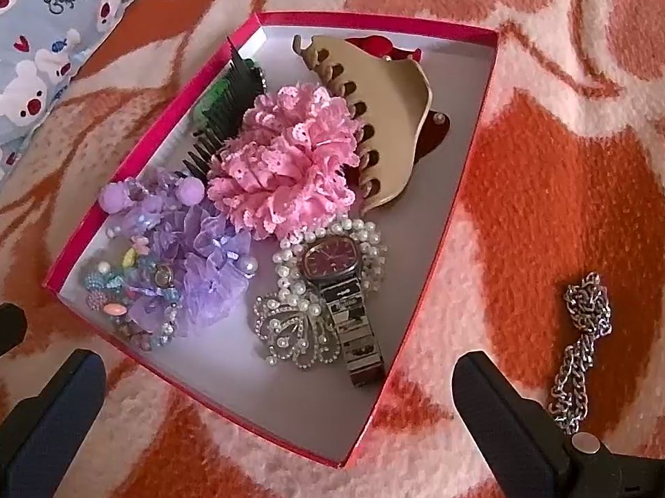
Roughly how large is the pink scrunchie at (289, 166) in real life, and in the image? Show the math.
Real span ~ 8.4 cm
Edge pixels: (249, 230), (344, 98)
Apparent span = sqrt((344 - 249)**2 + (230 - 98)**2) = 163 px
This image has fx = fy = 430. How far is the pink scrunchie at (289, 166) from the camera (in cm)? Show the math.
Distance = focal length * real span / apparent span = 430 * 8.4 / 163 = 22.2 cm
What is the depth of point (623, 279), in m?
0.171
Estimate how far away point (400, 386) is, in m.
0.179
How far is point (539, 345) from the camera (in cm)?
17.4
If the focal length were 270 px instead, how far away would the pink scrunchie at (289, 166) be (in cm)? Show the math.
Distance = focal length * real span / apparent span = 270 * 8.4 / 163 = 13.9 cm
